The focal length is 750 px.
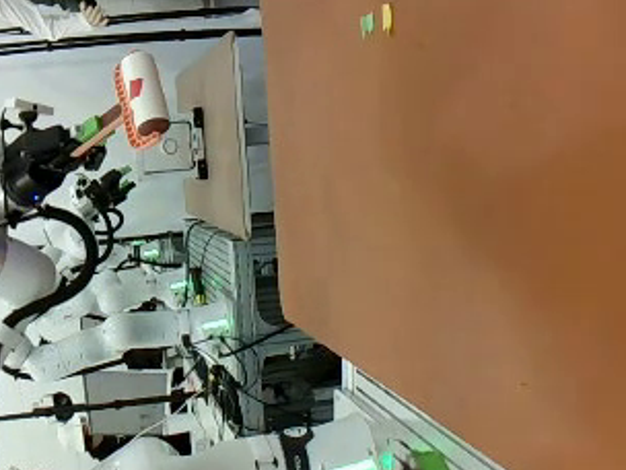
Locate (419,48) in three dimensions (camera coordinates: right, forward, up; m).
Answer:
(0.107, 0.716, 0.183)

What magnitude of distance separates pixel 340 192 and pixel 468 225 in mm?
322

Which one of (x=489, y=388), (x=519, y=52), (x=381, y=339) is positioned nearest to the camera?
(x=519, y=52)

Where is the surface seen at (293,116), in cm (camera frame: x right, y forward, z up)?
(-2.7, 112.5, 18.0)

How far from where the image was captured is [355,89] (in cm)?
88.7

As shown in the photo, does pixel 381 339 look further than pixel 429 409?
Yes

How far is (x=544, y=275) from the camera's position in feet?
1.818

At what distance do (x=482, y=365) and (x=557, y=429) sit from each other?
12.1 centimetres

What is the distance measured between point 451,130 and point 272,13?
1.947 ft

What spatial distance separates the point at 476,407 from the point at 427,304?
12.9cm

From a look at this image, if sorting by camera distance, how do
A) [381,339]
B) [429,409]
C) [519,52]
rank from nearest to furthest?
[519,52]
[429,409]
[381,339]

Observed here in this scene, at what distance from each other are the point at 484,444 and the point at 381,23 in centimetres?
44.4

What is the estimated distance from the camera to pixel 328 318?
106.1 cm

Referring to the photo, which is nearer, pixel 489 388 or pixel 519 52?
pixel 519 52

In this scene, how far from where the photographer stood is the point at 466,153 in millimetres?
653

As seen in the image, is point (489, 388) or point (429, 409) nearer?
point (489, 388)

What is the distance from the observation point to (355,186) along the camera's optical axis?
920 millimetres

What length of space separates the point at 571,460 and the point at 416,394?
0.901 feet

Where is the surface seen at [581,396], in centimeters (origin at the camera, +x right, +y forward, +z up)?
(19.8, 51.3, -11.3)

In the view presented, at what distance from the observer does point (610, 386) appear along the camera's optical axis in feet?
1.577

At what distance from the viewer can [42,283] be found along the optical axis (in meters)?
1.072

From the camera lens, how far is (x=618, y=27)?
442mm

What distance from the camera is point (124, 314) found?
107.63 inches
